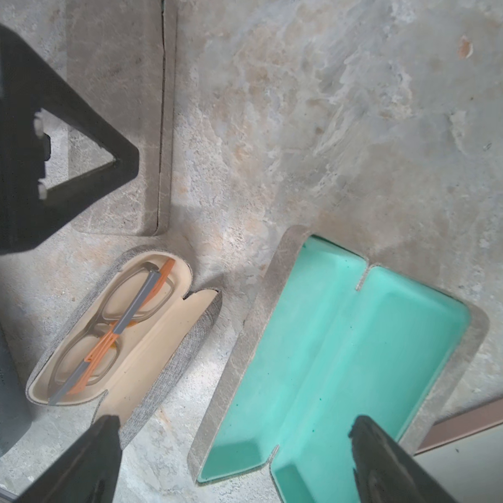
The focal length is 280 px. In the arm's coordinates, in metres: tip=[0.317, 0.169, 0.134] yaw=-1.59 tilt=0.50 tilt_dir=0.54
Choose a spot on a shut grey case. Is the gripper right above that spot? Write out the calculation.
Shut grey case: pixel (117, 87)
Where the gripper would land: (268, 353)
Offset right in the picture ≈ -0.115 m
Offset up in the picture ≈ 0.163 m
Picture right, in the arm's axes = (cos(yaw), sin(yaw)) = (cos(-1.59), sin(-1.59)) = (-0.019, -1.000)
Picture up, in the arm's axes = (-sin(yaw), cos(yaw)) = (1.000, -0.019)
Move = offset right * picture right + offset up * picture up = -0.115 * (-0.019, -1.000) + 0.163 * (1.000, -0.019) = (0.165, 0.112) m
Target = tip + move = (0.317, 0.169) + (0.165, 0.112) = (0.482, 0.281) m
Length of the move = sqrt(0.165^2 + 0.112^2) = 0.199 m
Lined up (within 0.02 m)? 0.199 >= 0.02, so no
